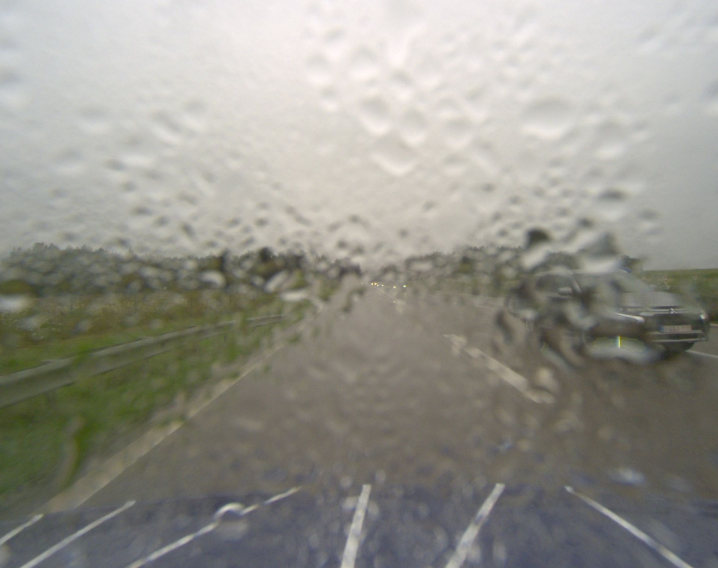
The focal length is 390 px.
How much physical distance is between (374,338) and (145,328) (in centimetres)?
1095

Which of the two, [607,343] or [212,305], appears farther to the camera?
[212,305]

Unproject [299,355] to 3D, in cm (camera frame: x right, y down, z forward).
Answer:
(-135, 165, 916)

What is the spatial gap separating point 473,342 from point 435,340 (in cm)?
100

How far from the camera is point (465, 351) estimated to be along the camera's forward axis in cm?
858

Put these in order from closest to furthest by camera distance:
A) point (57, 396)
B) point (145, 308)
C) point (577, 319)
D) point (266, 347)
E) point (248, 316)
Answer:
1. point (57, 396)
2. point (577, 319)
3. point (266, 347)
4. point (145, 308)
5. point (248, 316)

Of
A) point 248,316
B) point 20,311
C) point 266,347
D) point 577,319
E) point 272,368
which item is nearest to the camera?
point 272,368

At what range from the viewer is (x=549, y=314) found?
916 cm

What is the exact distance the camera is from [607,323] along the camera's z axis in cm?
880

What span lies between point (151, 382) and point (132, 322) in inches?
476

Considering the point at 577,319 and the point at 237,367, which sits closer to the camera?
the point at 237,367

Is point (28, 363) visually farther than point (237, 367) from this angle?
Yes

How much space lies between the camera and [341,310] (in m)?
23.3

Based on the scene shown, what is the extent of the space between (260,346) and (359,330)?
3984 mm

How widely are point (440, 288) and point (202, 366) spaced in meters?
51.0

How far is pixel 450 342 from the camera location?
9.95 m

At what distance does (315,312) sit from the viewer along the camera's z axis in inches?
903

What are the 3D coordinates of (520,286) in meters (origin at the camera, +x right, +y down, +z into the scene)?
(4.50, 0.06, 10.82)

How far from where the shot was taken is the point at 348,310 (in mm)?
23225

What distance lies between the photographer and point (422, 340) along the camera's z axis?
10480 millimetres

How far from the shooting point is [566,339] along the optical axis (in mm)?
9495

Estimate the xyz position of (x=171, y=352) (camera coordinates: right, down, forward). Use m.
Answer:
(-3.22, 1.17, 6.85)

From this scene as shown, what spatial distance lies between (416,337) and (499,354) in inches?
125
